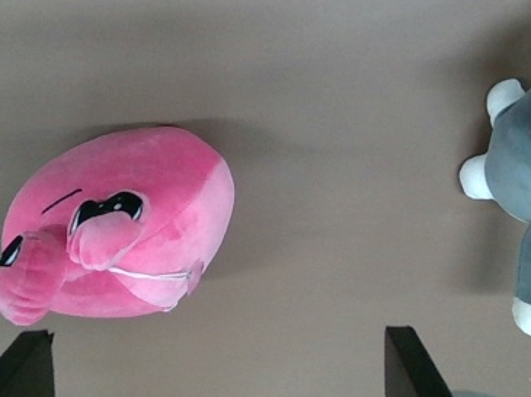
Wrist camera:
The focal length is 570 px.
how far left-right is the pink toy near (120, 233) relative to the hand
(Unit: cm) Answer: 6.7 cm left
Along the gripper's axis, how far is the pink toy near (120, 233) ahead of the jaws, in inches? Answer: roughly 6.4 in
